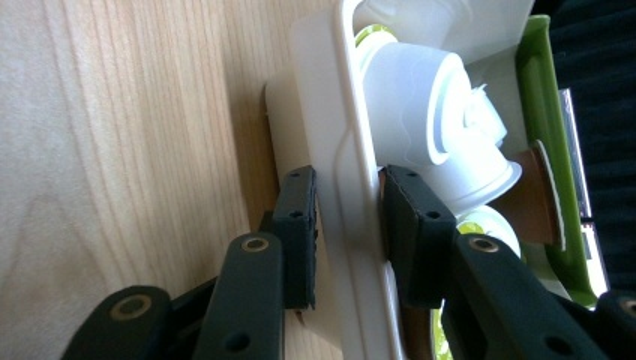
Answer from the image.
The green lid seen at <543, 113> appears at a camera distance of 17 centimeters.
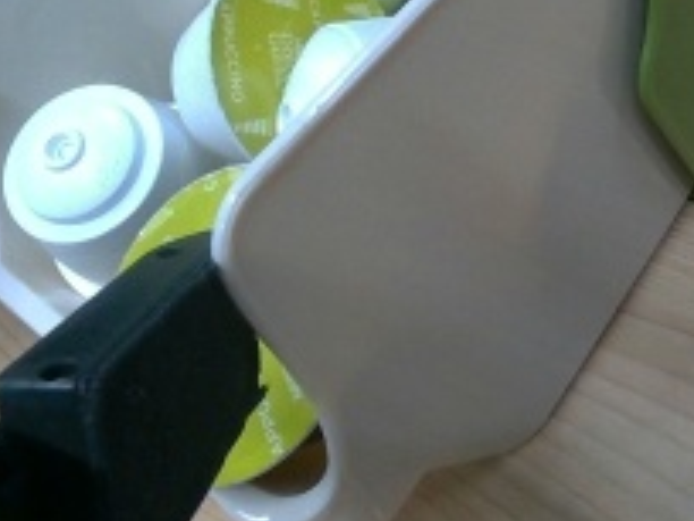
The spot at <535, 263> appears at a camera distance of 14 centimeters.
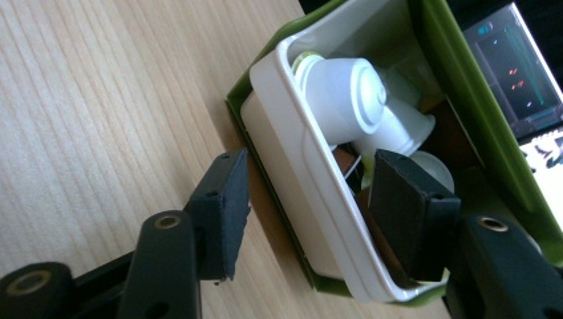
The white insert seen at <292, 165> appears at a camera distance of 14 centimeters.
